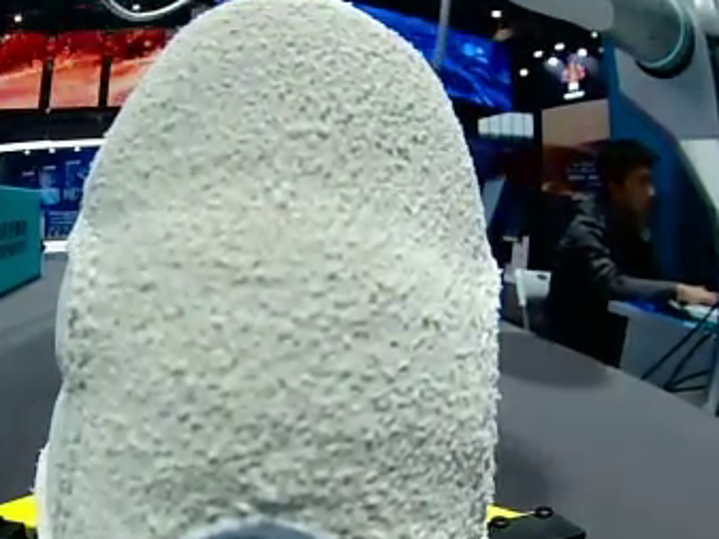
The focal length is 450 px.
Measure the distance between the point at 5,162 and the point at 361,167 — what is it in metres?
6.037

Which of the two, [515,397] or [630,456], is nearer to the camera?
[630,456]

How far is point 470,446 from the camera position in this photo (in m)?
0.053

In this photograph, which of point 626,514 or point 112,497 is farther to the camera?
point 626,514

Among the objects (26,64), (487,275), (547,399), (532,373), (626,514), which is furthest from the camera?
(26,64)

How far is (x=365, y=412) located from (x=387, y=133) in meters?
0.035

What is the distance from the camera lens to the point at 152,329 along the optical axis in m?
0.046

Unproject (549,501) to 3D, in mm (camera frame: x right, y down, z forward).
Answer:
(83, 90, 158)

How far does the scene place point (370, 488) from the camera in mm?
47

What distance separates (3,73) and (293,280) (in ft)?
20.580

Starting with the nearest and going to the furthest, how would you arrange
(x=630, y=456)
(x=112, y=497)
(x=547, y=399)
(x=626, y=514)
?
(x=112, y=497)
(x=626, y=514)
(x=630, y=456)
(x=547, y=399)

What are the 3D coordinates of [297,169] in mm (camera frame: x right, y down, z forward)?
(-7, -12, 53)

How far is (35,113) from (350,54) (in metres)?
5.994

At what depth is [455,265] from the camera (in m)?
0.058

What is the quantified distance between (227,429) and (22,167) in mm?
5962

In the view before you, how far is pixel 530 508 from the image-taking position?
15.3 centimetres

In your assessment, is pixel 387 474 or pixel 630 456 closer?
pixel 387 474

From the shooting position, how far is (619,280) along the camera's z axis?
3.713 feet

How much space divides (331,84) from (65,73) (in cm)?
607.0

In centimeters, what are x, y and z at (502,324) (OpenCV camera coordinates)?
(16.8, 6.0, 50.8)

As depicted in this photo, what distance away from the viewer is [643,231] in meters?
1.376

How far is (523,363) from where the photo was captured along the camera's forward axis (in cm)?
36.2

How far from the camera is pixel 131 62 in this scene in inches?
186.49
